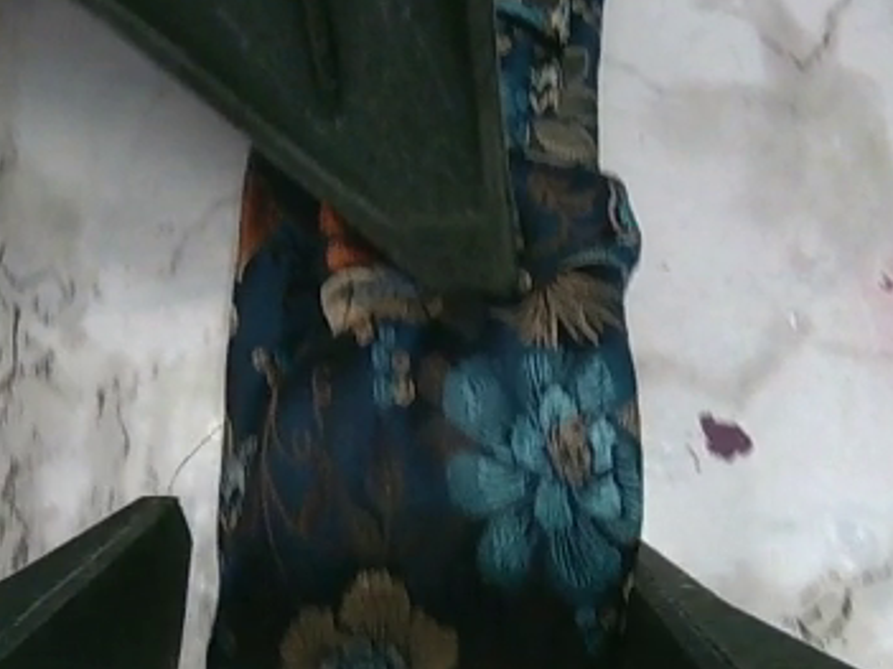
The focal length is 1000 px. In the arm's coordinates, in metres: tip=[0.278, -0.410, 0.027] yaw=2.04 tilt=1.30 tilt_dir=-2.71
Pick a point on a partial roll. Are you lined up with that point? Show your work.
Partial roll: pixel (431, 492)
Spot straight below the gripper: (368, 552)
Error right in the picture ≈ 0.006 m
Error up in the picture ≈ -0.002 m
Picture right, in the arm's axes = (cos(yaw), sin(yaw)) = (cos(2.04), sin(2.04)) = (-0.452, 0.892)
Picture up, in the arm's axes = (-sin(yaw), cos(yaw)) = (-0.892, -0.452)
Move = error right · picture right + error up · picture up = 0.006 · (-0.452, 0.892) + (-0.002) · (-0.892, -0.452) = (-0.001, 0.006) m
Goal = tip + move = (0.278, -0.410) + (-0.001, 0.006) = (0.277, -0.404) m
Distance to move = √((-0.001)² + 0.006²) = 0.006 m
Lined up (within 0.02 m)? 0.006 < 0.02, so yes
